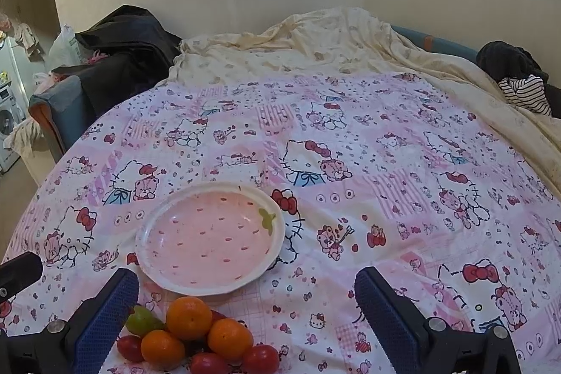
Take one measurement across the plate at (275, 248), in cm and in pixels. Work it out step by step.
Actual size: about 19.8 cm
Edge pixels: (135, 249), (285, 228)
Apparent size = sqrt((285 - 135)^2 + (249 - 228)^2) = 151 px
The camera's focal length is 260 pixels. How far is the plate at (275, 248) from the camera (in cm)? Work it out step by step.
Distance = focal length * actual size / apparent size = 260 * 19.8 / 151 = 34.1 cm
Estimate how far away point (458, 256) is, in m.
0.253
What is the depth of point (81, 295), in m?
0.269
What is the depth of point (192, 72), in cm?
105.4
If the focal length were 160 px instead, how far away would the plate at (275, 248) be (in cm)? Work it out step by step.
Distance = focal length * actual size / apparent size = 160 * 19.8 / 151 = 21.0 cm
